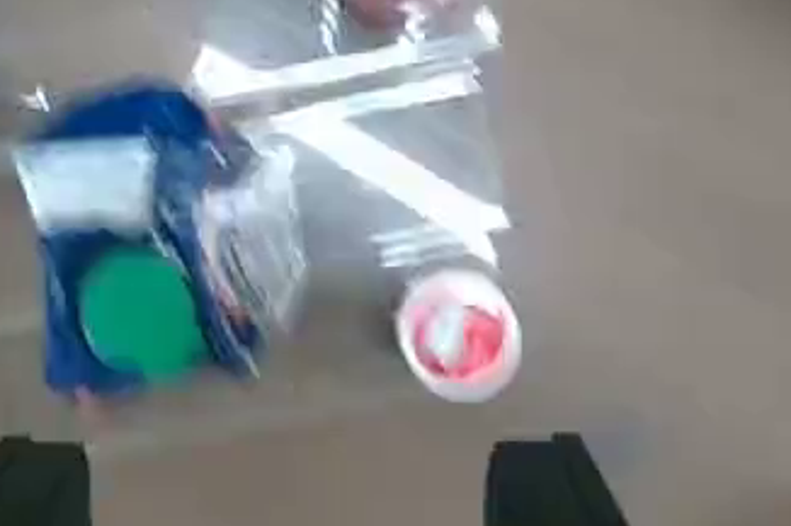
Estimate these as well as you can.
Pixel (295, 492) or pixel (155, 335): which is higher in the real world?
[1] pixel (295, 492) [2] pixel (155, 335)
2
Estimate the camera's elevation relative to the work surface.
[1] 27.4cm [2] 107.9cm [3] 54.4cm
3
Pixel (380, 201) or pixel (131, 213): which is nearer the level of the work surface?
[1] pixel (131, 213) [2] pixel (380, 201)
2
